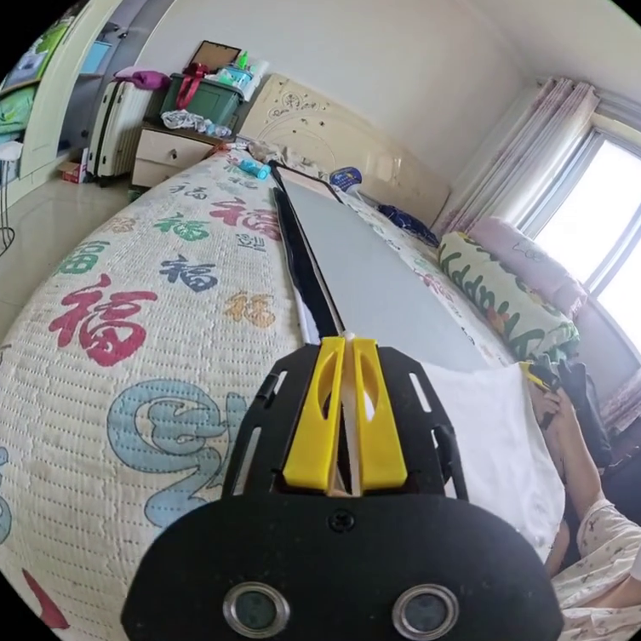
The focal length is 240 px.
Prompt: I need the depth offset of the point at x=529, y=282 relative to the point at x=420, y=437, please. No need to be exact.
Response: From the camera, the point at x=529, y=282 is more distant than the point at x=420, y=437 by 102 centimetres.

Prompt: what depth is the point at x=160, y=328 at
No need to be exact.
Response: The z-distance from the camera to the point at x=160, y=328 is 26 centimetres.

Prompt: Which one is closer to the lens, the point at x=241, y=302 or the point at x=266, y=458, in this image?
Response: Measured from the camera, the closer of the point at x=241, y=302 and the point at x=266, y=458 is the point at x=266, y=458.

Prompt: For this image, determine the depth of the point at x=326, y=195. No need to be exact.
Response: From where the picture was taken, the point at x=326, y=195 is about 143 centimetres away.

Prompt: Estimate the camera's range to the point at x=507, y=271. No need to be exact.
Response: The photo places the point at x=507, y=271 at a depth of 118 centimetres.

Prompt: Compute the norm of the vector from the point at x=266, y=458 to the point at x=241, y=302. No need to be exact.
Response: distance from the point at x=266, y=458 to the point at x=241, y=302 is roughly 32 centimetres

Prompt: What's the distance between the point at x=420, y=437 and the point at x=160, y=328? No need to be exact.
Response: The actual distance between the point at x=420, y=437 and the point at x=160, y=328 is close to 30 centimetres.

